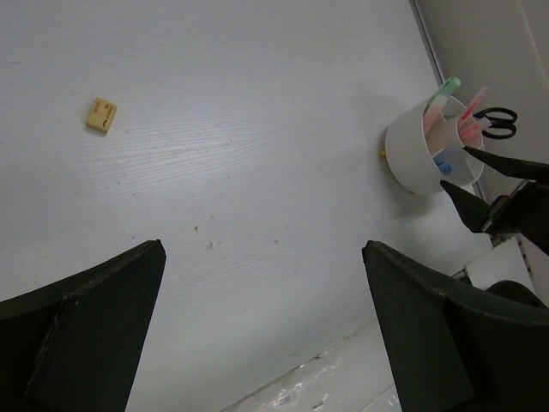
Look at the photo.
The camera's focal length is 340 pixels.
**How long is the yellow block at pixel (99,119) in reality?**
3.5 centimeters

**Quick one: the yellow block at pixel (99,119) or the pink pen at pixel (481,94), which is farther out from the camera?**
the pink pen

